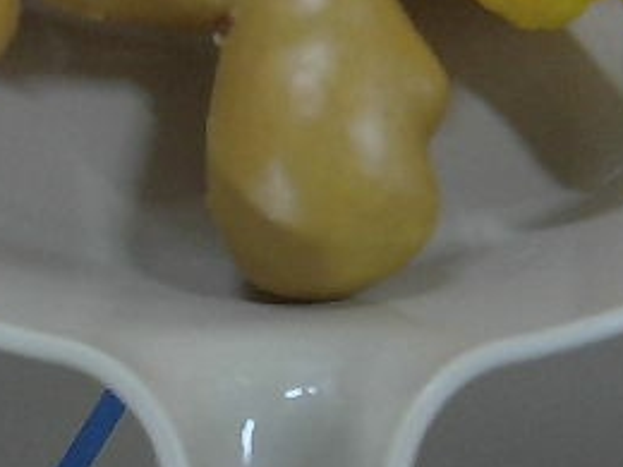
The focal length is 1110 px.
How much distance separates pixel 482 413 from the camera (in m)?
0.387

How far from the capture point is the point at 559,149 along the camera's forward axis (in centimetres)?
19.1

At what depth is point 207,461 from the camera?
126 mm

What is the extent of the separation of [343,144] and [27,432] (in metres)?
0.266

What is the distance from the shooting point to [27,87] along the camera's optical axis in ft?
0.580

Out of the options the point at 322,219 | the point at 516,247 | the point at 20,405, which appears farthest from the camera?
the point at 20,405

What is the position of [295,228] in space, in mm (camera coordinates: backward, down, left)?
(-156, -1, 2)

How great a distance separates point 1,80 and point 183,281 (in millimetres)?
44

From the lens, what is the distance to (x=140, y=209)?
0.575ft

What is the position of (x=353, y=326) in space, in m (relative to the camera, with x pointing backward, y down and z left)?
(-0.149, 0.012, -0.006)

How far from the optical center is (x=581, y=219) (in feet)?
0.589

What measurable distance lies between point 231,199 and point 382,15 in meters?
0.035

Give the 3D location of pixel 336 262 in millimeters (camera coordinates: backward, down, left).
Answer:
(-158, 4, -3)

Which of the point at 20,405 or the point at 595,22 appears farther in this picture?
the point at 20,405

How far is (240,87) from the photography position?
0.158m

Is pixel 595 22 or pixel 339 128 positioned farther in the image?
pixel 595 22

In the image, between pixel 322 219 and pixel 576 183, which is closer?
pixel 322 219

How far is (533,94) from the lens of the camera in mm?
192

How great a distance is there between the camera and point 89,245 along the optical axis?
17.1 cm

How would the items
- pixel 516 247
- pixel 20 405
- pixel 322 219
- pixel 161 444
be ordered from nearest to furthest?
pixel 161 444, pixel 322 219, pixel 516 247, pixel 20 405

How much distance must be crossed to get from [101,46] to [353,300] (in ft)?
0.192

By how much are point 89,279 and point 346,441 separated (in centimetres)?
5.1
